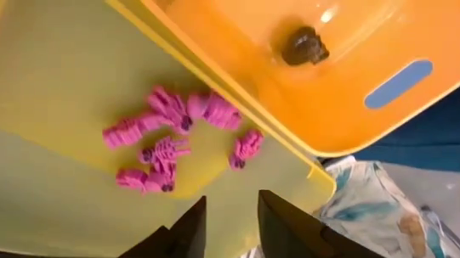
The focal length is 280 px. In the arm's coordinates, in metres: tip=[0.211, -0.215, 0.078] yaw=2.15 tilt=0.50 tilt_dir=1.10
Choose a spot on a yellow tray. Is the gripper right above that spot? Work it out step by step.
Yellow tray: pixel (390, 38)
Going straight down, the gripper lands at: (182, 98)
Offset right in the picture: about 0.113 m
Offset up in the picture: about 0.031 m
Picture right, in the arm's axes = (cos(yaw), sin(yaw)) = (cos(2.15), sin(2.15)) = (-0.547, 0.837)
Picture up, in the arm's axes = (-sin(yaw), cos(yaw)) = (-0.837, -0.547)
Move = offset right * picture right + offset up * picture up = 0.113 * (-0.547, 0.837) + 0.031 * (-0.837, -0.547) = (-0.088, 0.078) m
Goal = tip + move = (0.211, -0.215) + (-0.088, 0.078) = (0.123, -0.137) m
Distance to move = sqrt((-0.088)^2 + 0.078^2) = 0.118 m
Lined up (within 0.02 m)? 0.118 >= 0.02, so no
